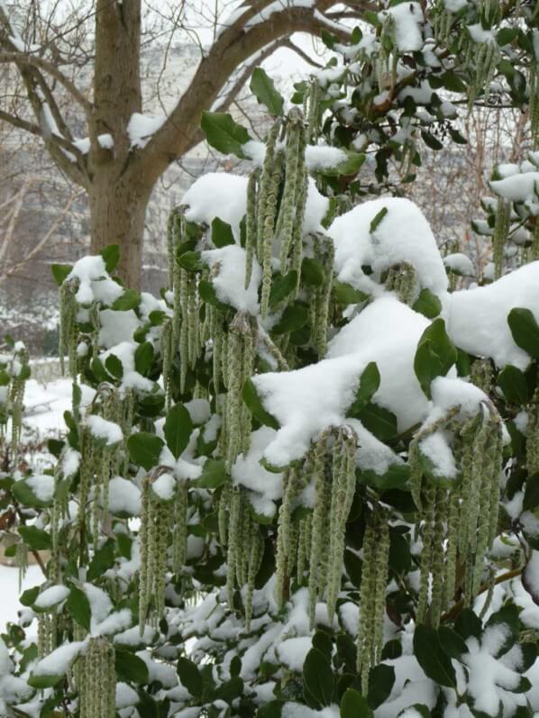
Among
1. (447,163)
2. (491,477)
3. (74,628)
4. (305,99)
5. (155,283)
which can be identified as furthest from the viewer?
(155,283)

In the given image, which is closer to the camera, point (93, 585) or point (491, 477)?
point (491, 477)

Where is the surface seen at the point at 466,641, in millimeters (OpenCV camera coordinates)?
(305, 438, 1111)

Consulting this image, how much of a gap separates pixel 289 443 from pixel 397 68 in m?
1.71

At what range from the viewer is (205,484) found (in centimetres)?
103

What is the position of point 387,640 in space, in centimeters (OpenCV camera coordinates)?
(23, 54, 138)

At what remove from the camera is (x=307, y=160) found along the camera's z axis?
43.0 inches

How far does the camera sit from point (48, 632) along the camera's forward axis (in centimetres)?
152

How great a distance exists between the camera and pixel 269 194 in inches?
36.2

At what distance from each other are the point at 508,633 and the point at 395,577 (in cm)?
29

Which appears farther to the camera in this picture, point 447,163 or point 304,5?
point 447,163

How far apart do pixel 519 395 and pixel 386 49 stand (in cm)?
136

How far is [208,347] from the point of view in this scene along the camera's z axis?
4.81 ft

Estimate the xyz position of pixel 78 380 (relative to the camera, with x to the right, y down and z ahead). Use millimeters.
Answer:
(-502, 57, 1891)

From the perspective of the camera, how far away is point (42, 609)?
1302 millimetres

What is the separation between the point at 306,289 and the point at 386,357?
228mm

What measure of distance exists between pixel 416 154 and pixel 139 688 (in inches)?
73.5

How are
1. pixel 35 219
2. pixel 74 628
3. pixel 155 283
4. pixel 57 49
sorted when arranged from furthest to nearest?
pixel 155 283, pixel 35 219, pixel 57 49, pixel 74 628

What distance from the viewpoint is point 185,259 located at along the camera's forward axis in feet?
3.55

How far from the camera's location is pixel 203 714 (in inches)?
67.5

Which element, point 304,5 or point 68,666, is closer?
point 68,666

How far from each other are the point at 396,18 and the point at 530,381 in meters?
1.39

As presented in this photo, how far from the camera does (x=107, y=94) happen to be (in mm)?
4660
